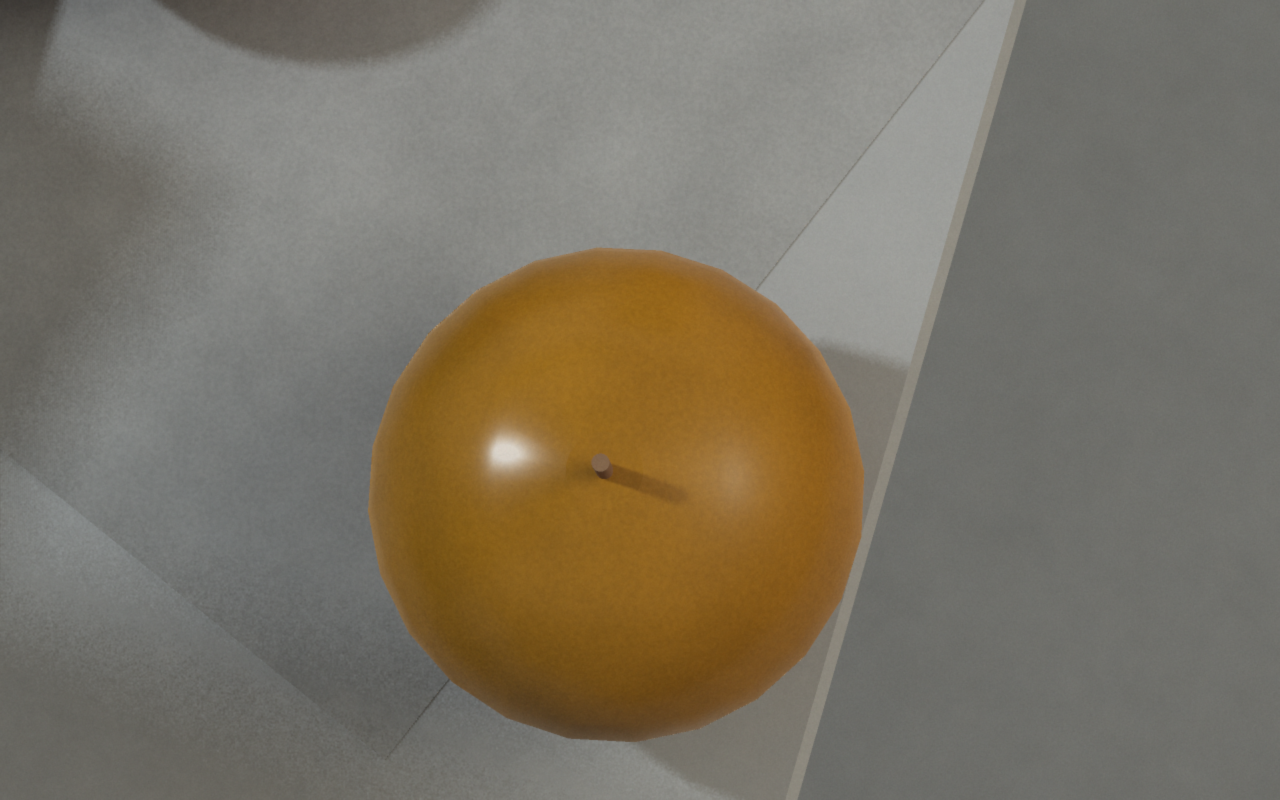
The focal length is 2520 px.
> How far away from the viewer does the spot at <528, 486> sit? A rough figure will do.
359 millimetres
> At what distance from the camera does the spot at <1095, 580> appear? A rough figure will do.
1344 millimetres
> In three-dimensional space, how far apart are the spot at <412, 430> and the spot at <472, 607>? A rough figure will do.
28 millimetres
